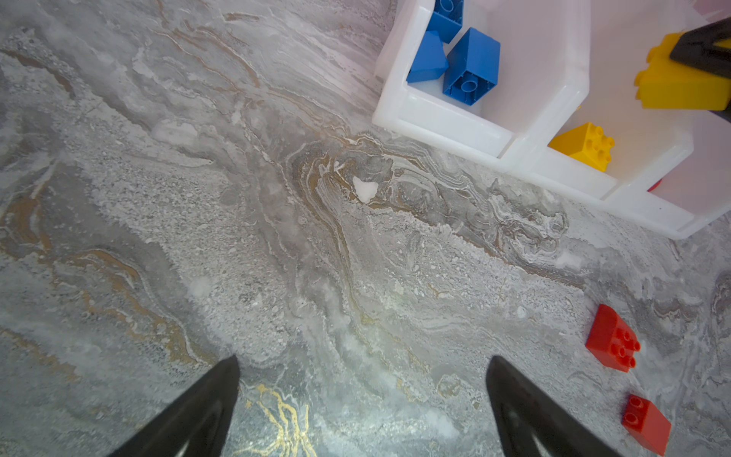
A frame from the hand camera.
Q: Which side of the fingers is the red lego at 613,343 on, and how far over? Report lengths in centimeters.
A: 23.8 centimeters right
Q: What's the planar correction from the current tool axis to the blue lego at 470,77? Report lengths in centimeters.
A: 9.2 centimeters right; 9.4 centimeters up
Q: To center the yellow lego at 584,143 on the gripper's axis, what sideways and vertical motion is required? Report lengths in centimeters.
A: 19.9 centimeters right; 4.5 centimeters up
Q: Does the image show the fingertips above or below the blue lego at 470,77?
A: below
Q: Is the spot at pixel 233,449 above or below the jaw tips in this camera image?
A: below
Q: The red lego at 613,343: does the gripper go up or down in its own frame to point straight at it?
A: down
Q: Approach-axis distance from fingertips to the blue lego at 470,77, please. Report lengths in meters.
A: 0.178 meters
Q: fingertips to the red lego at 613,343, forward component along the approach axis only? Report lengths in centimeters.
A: 10.4 centimeters
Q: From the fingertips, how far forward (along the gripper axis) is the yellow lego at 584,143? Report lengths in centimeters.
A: 16.8 centimeters
